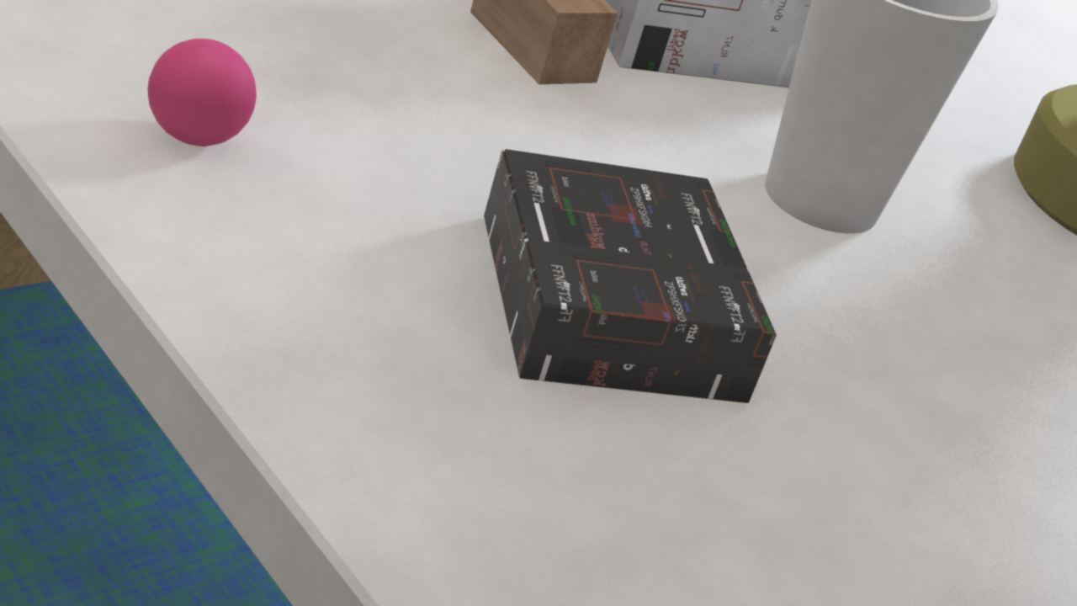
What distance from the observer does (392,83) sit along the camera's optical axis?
631 millimetres

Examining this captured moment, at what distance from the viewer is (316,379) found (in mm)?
468

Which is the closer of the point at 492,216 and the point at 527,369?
the point at 527,369

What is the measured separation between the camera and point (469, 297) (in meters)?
0.522

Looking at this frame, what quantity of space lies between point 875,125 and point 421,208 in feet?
0.557

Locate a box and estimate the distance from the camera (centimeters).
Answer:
[623, 279], 49.9 centimeters

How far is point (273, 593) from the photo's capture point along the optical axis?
4.165 ft

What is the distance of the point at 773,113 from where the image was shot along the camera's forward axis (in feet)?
2.286

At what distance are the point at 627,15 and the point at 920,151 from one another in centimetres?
14.1

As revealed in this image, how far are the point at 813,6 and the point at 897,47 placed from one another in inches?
1.56

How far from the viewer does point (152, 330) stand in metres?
0.470

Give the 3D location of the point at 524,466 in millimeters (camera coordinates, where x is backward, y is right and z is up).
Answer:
(-459, -4, -47)

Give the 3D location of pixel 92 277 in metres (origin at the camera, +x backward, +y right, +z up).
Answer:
(-0.495, -0.137, 0.008)

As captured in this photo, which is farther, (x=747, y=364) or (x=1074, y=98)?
(x=1074, y=98)

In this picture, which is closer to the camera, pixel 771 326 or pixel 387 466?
pixel 387 466

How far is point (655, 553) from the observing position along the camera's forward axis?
44.3 cm

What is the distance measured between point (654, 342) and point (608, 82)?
217mm

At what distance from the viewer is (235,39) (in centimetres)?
62.8
